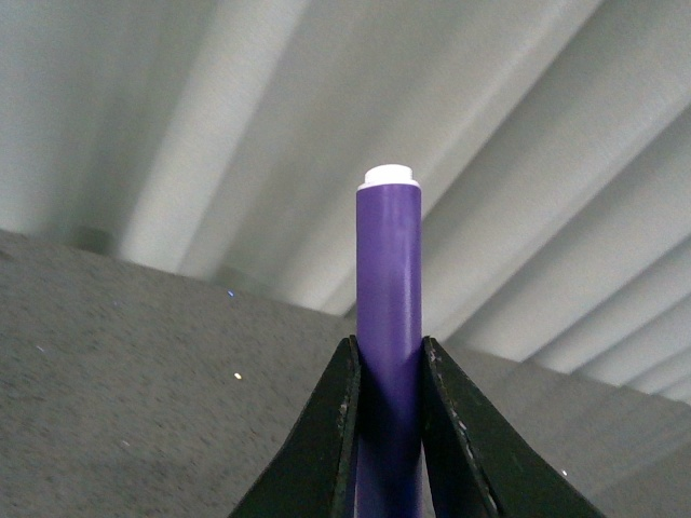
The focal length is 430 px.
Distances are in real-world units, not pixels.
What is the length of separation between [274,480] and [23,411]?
10.26 inches

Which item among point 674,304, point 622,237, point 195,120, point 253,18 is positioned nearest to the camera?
point 253,18

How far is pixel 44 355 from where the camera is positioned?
0.274 meters

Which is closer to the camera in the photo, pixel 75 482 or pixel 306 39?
pixel 75 482

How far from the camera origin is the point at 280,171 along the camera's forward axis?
0.371 metres

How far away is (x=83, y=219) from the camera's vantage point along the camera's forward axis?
37.5cm

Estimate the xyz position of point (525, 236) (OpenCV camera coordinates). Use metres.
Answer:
(0.185, -0.029, 0.441)

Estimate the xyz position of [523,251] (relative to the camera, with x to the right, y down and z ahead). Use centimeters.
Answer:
(19.0, -1.4, 45.8)

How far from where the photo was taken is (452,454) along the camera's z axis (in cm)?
7.0

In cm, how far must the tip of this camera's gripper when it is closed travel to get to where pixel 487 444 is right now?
3.8

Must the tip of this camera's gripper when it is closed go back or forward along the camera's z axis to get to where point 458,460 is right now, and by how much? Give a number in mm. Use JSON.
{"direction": "back", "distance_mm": 34}

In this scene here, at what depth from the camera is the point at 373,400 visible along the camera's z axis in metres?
0.088

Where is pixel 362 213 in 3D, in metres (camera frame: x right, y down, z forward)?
(0.004, -0.012, 0.097)

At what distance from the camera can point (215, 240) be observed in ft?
1.262

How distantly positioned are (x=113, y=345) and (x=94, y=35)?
8.16 inches

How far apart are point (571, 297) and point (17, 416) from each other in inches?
22.64

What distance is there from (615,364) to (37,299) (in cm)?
83.5

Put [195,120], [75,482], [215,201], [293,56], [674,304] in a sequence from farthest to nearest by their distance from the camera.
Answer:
[674,304]
[215,201]
[195,120]
[293,56]
[75,482]

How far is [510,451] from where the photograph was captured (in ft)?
0.215

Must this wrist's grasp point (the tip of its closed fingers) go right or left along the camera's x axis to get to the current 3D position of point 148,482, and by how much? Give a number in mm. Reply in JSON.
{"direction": "left", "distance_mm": 125}

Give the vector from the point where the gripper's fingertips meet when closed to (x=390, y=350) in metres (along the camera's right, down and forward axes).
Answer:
(0.000, -0.004, -0.013)

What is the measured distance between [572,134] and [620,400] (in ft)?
1.945

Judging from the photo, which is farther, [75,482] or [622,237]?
[622,237]

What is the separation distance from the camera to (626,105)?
0.360 m

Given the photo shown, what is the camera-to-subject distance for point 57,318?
29.7 cm

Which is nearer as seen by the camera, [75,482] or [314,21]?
[75,482]

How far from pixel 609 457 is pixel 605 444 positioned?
0.021 metres
